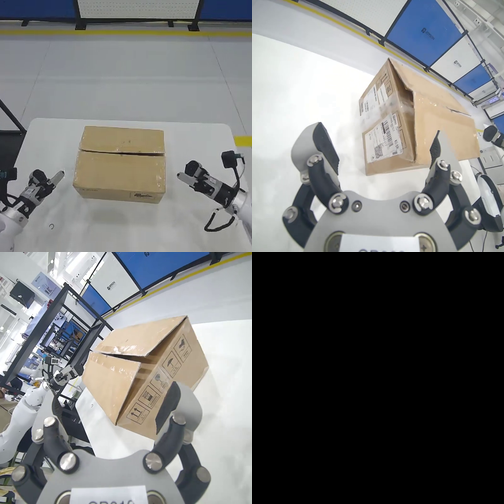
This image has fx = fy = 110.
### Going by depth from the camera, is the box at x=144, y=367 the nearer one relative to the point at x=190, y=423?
no

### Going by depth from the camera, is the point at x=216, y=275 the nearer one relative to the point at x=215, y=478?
no

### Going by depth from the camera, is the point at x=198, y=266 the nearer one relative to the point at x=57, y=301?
no

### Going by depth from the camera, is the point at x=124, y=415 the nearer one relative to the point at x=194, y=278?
yes

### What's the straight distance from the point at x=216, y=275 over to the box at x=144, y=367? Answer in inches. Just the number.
84.6

